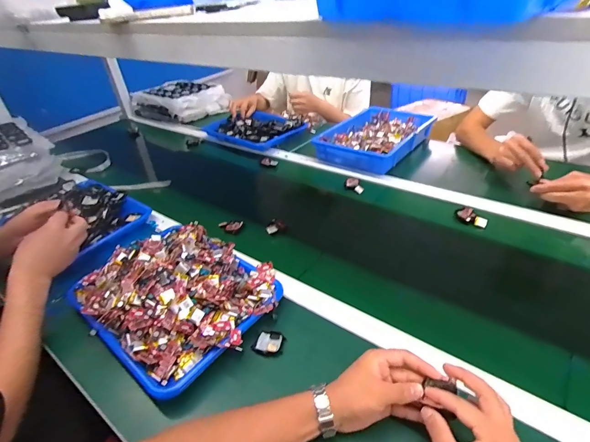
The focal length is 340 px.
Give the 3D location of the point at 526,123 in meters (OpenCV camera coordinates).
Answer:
(0.637, -0.270, 0.949)

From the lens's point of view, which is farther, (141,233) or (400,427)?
(141,233)

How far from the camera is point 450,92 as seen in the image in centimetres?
252.3

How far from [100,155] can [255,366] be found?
1.006 metres

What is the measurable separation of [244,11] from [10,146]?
0.752m

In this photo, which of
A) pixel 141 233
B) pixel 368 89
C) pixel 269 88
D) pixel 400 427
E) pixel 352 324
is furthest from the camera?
pixel 269 88

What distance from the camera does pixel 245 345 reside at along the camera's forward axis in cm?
50.7

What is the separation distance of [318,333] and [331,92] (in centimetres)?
100.0

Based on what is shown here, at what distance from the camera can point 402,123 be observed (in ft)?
3.640

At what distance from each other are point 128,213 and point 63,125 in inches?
51.76

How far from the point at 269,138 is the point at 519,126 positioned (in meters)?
0.728

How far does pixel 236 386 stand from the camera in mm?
488

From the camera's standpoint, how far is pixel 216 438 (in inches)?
14.51

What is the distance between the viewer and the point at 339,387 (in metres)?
0.403

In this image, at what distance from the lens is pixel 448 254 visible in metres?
0.770

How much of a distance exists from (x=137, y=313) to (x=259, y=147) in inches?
25.41

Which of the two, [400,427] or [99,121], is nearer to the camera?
[400,427]

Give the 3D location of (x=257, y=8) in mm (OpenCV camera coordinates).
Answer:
(-65, -373, 606)

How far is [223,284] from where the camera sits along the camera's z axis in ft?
1.790

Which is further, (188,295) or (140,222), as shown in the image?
(140,222)

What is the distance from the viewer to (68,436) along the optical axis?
0.517 m

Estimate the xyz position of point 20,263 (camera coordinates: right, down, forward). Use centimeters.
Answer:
(-44.4, 6.9, 55.8)

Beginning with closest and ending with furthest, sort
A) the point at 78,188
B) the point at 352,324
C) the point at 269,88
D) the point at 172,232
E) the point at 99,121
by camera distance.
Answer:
the point at 352,324, the point at 172,232, the point at 78,188, the point at 269,88, the point at 99,121
